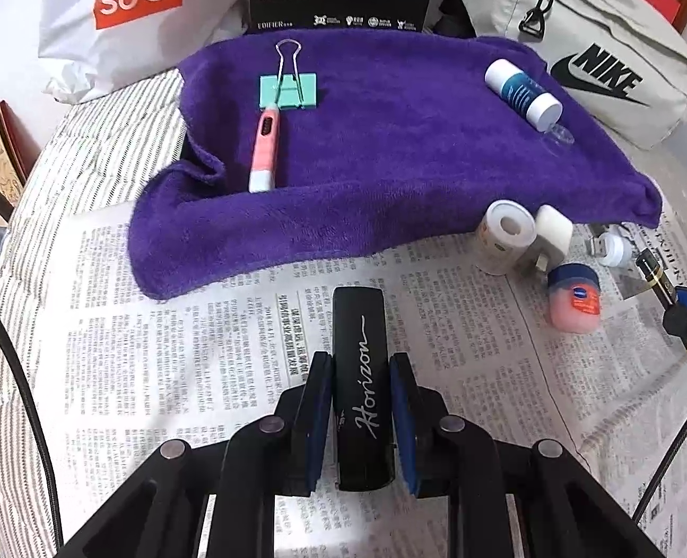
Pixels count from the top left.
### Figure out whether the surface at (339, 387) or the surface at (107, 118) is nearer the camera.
surface at (339, 387)

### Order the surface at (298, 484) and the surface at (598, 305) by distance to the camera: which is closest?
surface at (298, 484)

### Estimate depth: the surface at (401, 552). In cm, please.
9.5

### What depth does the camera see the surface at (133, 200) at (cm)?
17.3

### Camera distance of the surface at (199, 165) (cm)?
15.0

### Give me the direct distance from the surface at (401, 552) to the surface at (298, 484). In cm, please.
7.6

